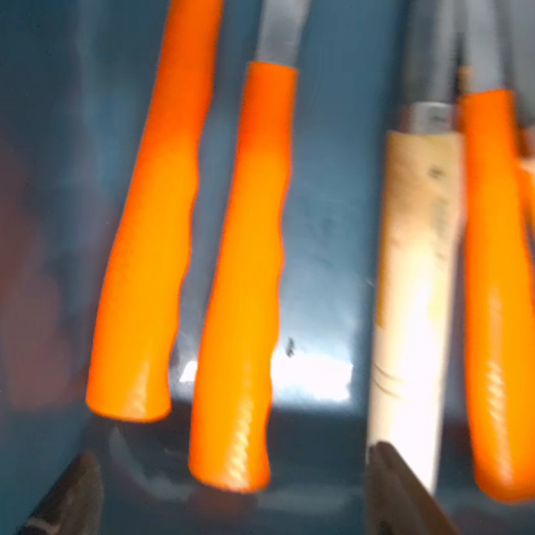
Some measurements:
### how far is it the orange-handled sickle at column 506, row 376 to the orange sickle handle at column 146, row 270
13.5 centimeters

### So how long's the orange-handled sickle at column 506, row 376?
14.3 centimeters

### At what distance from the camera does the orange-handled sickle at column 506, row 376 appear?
15.7 centimeters

